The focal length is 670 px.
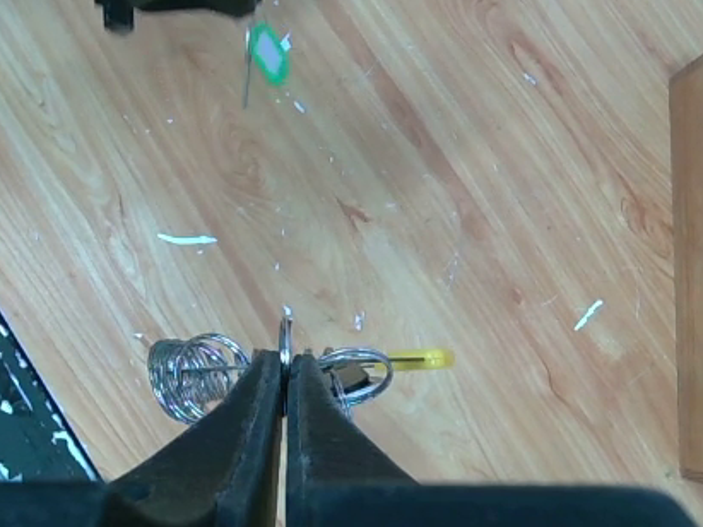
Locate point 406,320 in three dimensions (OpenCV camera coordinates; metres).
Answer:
(0.032, 0.034, 0.401)

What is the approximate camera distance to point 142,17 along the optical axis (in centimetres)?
40.5

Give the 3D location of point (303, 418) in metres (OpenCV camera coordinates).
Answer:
(-0.007, 0.024, 0.102)

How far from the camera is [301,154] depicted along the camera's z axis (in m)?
0.407

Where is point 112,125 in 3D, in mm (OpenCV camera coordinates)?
(-143, -82, 391)

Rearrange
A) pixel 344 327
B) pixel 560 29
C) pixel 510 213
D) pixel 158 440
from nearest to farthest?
1. pixel 158 440
2. pixel 344 327
3. pixel 510 213
4. pixel 560 29

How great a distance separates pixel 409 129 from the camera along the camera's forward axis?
1.385ft

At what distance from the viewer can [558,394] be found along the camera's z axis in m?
0.409

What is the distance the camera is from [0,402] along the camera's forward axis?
0.354 meters

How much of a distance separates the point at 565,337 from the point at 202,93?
0.879 ft

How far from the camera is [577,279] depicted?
42.4 centimetres

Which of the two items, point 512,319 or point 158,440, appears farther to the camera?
point 512,319

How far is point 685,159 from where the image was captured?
43.5cm

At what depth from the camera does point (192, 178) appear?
0.393m

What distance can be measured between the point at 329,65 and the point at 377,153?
2.49 inches

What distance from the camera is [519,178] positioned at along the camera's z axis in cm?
42.9

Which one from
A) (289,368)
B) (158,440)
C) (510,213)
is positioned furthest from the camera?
(510,213)

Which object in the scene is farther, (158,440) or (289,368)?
(158,440)

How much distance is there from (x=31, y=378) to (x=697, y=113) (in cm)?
43.0

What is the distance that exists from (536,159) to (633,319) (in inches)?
4.62

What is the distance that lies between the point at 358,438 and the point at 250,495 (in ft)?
0.084

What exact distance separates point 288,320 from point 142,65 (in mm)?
180

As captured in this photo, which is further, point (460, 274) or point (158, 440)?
point (460, 274)
